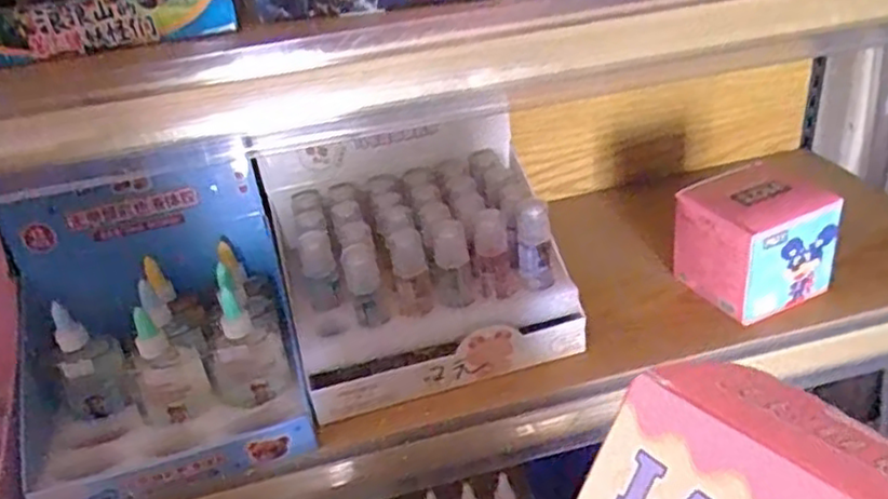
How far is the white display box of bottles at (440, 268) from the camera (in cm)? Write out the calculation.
Edge pixels: (288, 298), (555, 236)
True size ≈ 22.2 cm
Size in the image = √((555 − 288)² + (298 − 236)²) = 274 px
Focal length ≈ 740 px
Depth = focal length × true size ÷ size in the image = 740 × 22.2 ÷ 274 = 60.0 cm
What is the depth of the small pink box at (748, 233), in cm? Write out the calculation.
Edge pixels: (673, 242), (838, 242)
True size ≈ 13.9 cm
Size in the image = 838 − 673 = 165 px
Depth = focal length × true size ÷ size in the image = 740 × 13.9 ÷ 165 = 62.3 cm
